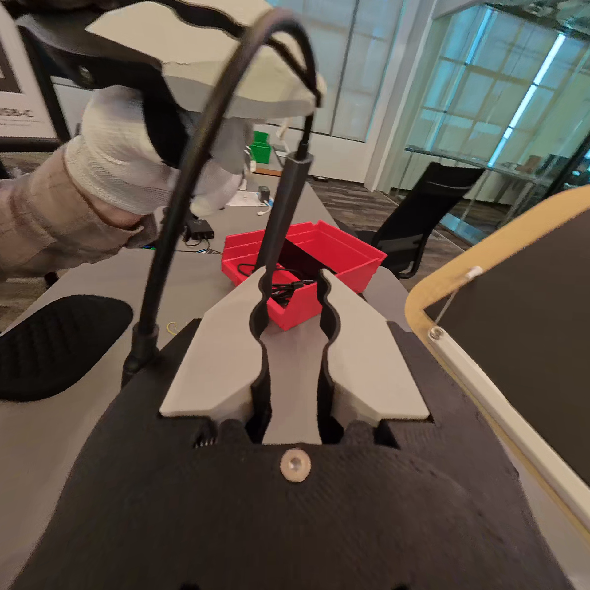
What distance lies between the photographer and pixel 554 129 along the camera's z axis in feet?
15.319

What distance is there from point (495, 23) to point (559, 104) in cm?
196.8

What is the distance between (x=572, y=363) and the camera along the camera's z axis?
18.2cm

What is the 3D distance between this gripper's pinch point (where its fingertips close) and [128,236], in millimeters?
215

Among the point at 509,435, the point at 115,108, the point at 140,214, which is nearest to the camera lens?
the point at 115,108

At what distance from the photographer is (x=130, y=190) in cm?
19.8

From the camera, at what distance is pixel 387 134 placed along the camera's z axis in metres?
4.426

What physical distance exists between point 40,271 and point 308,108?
1.169ft

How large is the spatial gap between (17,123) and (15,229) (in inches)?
16.06

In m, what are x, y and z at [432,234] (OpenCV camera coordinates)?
(1.883, -0.821, 3.382)

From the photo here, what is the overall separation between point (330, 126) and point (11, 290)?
4907 millimetres

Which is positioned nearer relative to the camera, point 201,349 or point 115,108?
point 201,349

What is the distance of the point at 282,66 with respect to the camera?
0.090 metres

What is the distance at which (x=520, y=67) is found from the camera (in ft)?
13.923

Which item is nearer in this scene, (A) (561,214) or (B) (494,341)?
(B) (494,341)

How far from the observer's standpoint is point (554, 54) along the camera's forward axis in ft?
13.483

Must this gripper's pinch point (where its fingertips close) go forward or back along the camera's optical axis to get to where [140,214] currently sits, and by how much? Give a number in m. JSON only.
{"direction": "forward", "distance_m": 0.086}

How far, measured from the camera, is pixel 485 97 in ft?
14.589

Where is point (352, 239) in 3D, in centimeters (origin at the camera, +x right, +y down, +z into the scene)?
(13.8, -13.4, 60.0)

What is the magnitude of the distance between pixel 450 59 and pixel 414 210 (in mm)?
4961

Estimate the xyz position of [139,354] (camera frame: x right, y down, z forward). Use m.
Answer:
(-0.047, 0.018, 0.075)

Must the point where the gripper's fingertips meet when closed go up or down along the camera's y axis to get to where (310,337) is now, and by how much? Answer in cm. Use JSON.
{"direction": "down", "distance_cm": 9.2}

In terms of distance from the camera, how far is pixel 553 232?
0.788 ft

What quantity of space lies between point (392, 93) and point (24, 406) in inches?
228.64

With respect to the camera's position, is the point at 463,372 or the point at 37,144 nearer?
the point at 463,372

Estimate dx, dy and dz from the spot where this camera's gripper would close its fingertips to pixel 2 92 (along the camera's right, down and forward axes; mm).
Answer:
(-505, -334, 275)

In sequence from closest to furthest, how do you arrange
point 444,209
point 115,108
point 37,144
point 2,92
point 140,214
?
point 115,108 < point 140,214 < point 2,92 < point 37,144 < point 444,209
